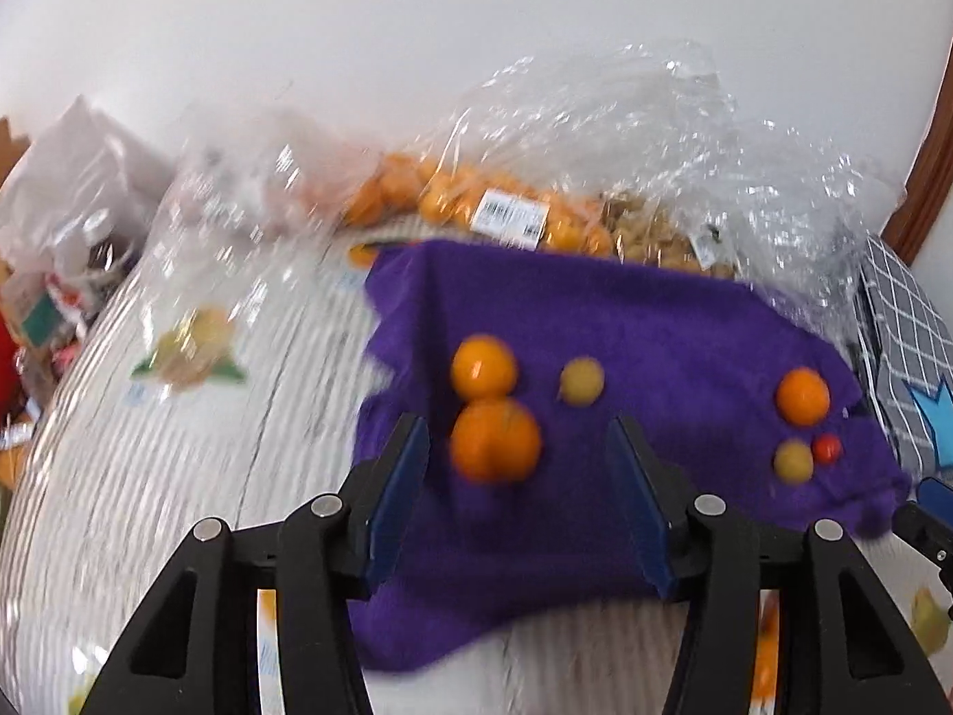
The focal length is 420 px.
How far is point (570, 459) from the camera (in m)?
0.209
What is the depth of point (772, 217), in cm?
33.2
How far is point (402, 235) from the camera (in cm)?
33.7
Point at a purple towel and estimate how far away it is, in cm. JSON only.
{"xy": [694, 355], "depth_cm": 28.5}
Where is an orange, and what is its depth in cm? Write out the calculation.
Position in the image: (484, 367)
Edge pixels: (450, 370), (516, 362)
Span in pixels = sqrt((516 - 450)**2 + (370 - 362)**2) = 66 px
Actual span ~ 3.4 cm
Distance from the camera = focal length * actual span / span in pixels = 420 * 3.4 / 66 = 21.6 cm
